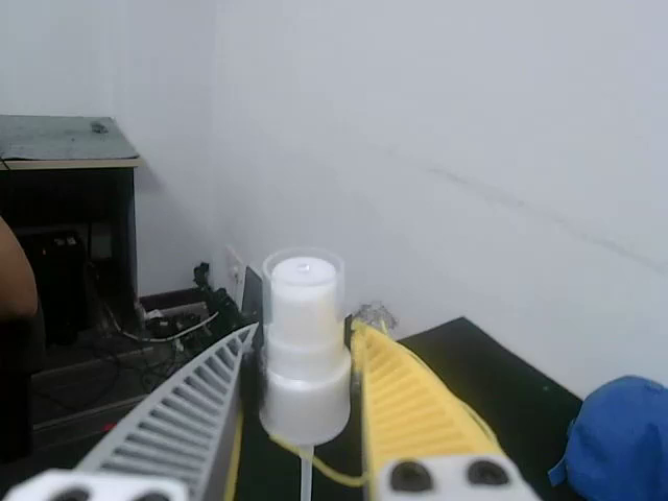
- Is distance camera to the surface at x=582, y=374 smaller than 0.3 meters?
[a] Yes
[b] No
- [b] No
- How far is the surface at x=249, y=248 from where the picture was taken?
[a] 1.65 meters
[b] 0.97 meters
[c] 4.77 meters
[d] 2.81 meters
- [a] 1.65 meters
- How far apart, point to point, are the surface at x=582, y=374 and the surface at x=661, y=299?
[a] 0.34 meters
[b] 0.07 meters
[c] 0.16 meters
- [c] 0.16 meters
